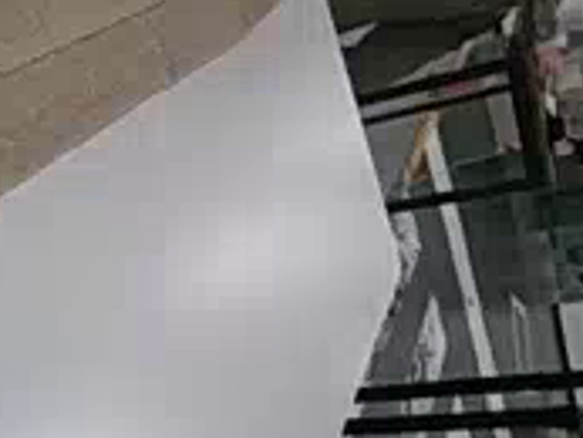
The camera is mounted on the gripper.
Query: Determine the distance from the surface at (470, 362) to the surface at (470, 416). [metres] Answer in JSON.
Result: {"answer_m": 3.28}
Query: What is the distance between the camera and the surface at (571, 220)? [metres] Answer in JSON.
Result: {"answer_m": 10.58}
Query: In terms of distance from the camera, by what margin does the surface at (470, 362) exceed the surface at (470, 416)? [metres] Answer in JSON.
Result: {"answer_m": 3.16}
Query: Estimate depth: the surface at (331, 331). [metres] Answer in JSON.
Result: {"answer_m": 0.73}
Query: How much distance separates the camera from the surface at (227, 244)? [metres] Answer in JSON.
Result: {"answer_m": 0.55}
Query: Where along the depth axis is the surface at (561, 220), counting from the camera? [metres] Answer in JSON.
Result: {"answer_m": 10.63}
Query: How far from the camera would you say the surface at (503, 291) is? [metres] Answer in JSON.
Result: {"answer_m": 7.67}
